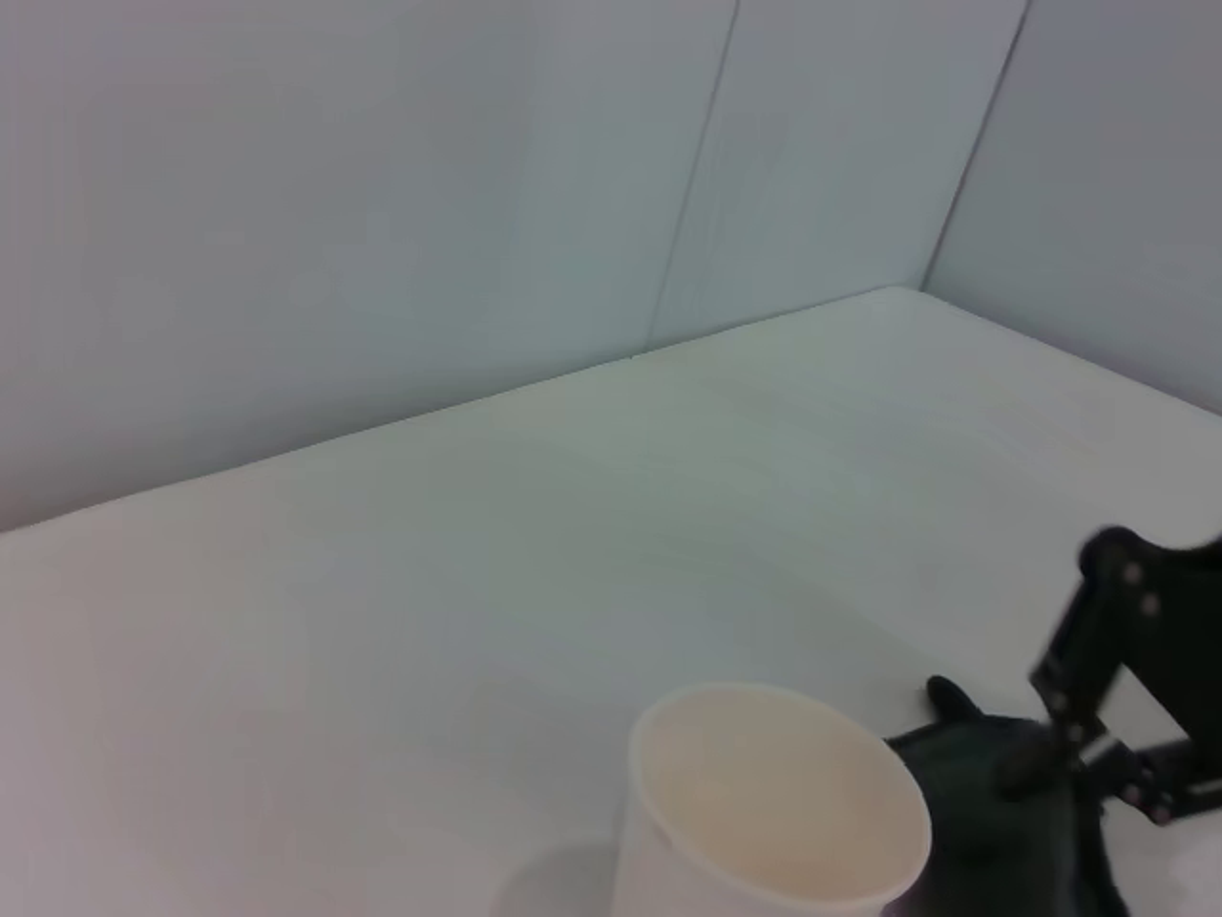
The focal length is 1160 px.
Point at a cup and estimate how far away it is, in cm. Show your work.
Pixel: (774, 812)
Edges: (631, 800), (923, 800)
Apparent span = 923 - 631 = 292 px
Real span ≈ 7.3 cm
Distance from the camera = focal length × real span / apparent span = 1160 × 7.3 / 292 = 29.0 cm
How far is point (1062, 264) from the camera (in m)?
0.900
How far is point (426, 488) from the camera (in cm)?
51.7
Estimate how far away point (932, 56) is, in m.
0.797
